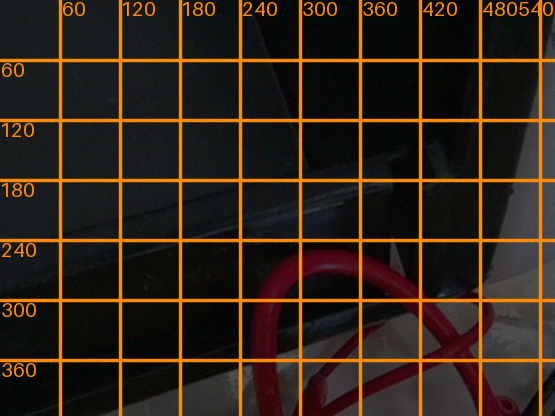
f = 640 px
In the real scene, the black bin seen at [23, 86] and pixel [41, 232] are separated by 1 inch, point to point.
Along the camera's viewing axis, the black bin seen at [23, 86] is 5 inches out.
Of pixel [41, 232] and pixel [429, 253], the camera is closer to pixel [429, 253].
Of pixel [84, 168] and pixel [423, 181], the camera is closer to pixel [423, 181].
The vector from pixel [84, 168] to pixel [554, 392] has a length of 4 inches.
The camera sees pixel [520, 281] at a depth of 5 inches.
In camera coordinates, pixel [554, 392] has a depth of 4 inches.
